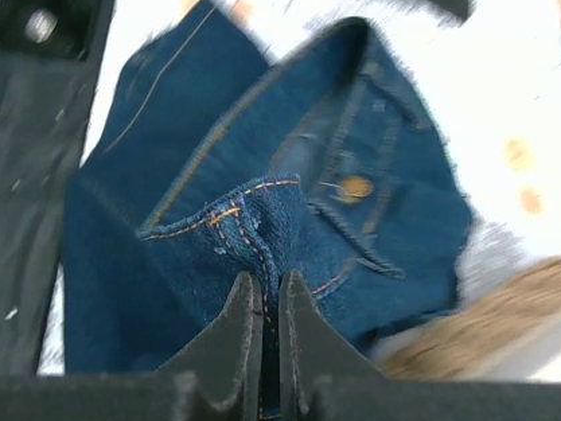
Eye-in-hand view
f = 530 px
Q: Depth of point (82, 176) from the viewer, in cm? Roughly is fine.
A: The camera is 37 cm from point (82, 176).
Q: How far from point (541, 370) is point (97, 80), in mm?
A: I'd say 347 mm.
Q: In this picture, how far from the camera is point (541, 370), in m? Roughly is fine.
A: I'd estimate 0.20 m.
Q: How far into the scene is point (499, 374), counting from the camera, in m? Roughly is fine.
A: I'd estimate 0.22 m.
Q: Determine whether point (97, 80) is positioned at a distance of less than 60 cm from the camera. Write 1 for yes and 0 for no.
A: 1
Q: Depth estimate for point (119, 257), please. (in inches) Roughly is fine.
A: The camera is 13 in from point (119, 257).
